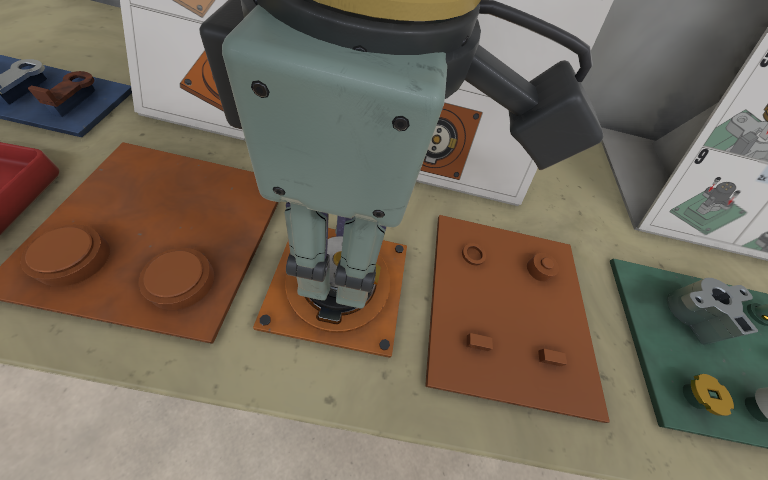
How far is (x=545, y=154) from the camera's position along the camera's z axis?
0.360 ft

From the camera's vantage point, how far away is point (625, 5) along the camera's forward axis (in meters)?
0.346

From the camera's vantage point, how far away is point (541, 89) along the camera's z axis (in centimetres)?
10.4

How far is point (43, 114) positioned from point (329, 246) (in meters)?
0.324

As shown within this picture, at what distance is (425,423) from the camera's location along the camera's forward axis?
0.212m

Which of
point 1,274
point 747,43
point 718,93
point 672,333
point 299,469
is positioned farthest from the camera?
point 299,469

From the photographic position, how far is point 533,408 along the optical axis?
0.743 ft

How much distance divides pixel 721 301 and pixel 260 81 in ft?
1.293

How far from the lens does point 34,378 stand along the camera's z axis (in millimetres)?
845

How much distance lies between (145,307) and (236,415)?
2.741 feet

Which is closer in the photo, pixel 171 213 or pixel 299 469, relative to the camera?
pixel 171 213

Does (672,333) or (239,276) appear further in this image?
(672,333)

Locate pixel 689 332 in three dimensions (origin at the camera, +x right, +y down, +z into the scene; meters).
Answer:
(0.280, 0.085, 0.280)

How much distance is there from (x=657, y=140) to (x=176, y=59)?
61.5cm

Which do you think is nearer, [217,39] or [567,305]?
[217,39]

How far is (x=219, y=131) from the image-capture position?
321mm

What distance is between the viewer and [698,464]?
226mm

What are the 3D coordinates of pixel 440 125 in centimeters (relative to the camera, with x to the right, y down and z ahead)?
(5.6, -11.4, 30.4)

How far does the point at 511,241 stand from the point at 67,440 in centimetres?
117.7

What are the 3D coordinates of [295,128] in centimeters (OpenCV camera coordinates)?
(-2.3, -2.9, 8.0)

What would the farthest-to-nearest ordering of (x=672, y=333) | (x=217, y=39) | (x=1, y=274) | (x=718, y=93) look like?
1. (x=718, y=93)
2. (x=672, y=333)
3. (x=1, y=274)
4. (x=217, y=39)

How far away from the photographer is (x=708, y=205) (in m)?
0.329

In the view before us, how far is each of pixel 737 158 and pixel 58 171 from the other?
0.640 meters
